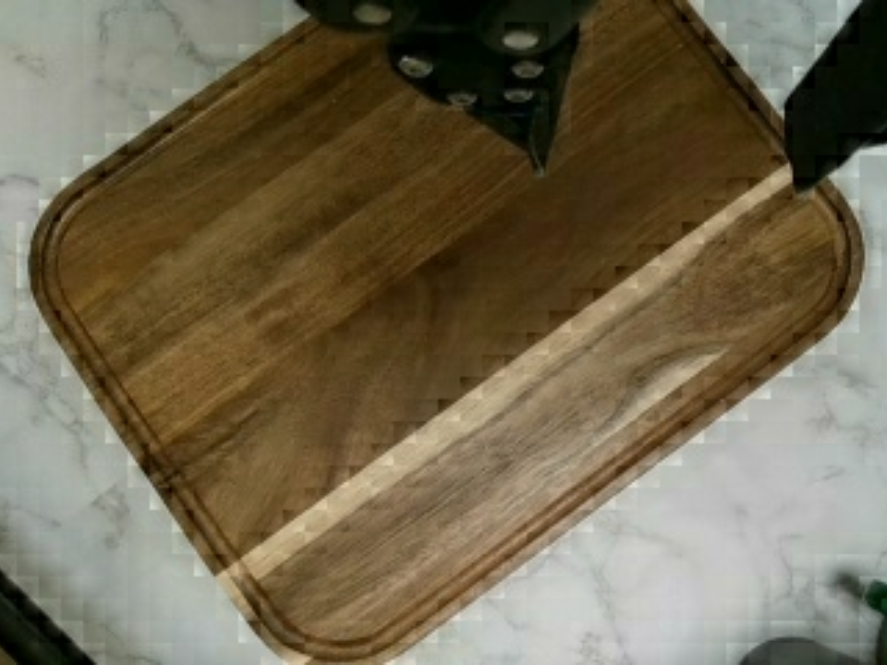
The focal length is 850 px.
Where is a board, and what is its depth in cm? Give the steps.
Location: (433, 361)
Edge pixels: (151, 477), (731, 64)
Size in the image = √((731 - 151)² + (477 - 64)²) = 712 px
True size ≈ 39.3 cm
Distance from the camera = focal length · true size / size in the image = 850 · 39.3 / 712 = 46.9 cm
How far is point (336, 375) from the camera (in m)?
0.463
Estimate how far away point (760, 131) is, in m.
0.481
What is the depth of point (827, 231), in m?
0.476
